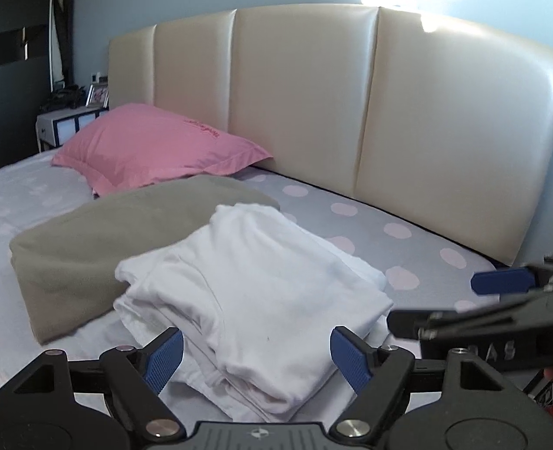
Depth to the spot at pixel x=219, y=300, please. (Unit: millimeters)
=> 308 mm
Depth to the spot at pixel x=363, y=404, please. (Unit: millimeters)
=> 67 mm
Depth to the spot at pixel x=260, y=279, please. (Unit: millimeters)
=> 338 mm
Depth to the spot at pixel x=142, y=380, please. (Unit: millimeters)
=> 74 mm
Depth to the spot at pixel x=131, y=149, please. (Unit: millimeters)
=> 818 mm
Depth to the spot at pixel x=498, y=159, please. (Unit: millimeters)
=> 594 mm
